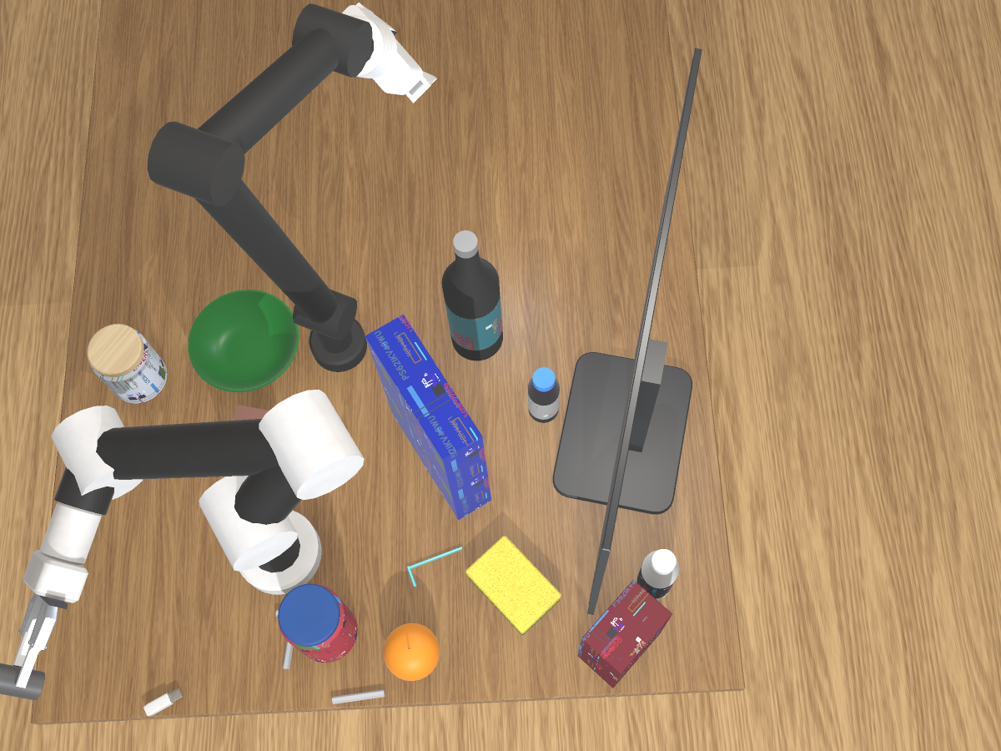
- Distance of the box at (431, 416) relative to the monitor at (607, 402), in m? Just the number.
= 0.38
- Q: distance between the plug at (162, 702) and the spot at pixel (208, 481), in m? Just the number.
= 0.30
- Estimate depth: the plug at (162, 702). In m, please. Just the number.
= 1.53
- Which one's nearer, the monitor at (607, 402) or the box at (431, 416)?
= box
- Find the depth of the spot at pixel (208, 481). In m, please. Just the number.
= 1.65
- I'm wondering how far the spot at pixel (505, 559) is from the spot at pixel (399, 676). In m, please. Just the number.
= 0.21
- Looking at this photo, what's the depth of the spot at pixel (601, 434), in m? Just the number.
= 1.64
